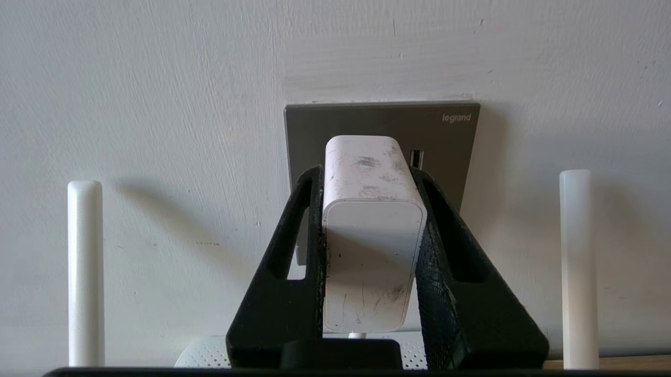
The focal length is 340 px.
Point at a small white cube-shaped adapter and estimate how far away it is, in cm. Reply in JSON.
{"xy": [374, 216], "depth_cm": 9.6}
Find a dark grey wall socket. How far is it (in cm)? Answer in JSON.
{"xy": [430, 126], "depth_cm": 16.4}
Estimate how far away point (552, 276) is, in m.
0.23
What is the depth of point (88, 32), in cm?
14.6
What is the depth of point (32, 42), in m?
0.15
